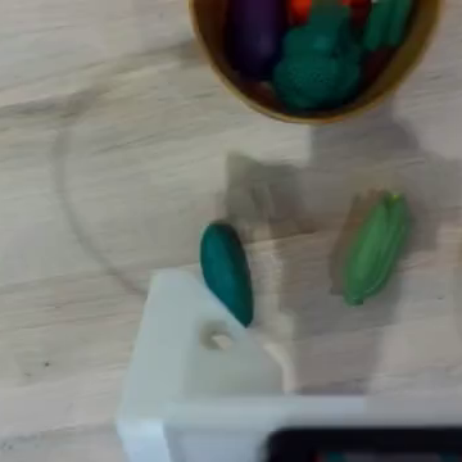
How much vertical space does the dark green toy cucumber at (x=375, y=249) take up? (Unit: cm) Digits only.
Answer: 3.0
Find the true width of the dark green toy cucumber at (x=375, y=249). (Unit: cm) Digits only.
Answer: 3.7
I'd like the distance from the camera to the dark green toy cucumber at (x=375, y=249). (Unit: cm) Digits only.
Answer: 35.4
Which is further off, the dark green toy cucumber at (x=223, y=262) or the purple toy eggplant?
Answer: dark green toy cucumber
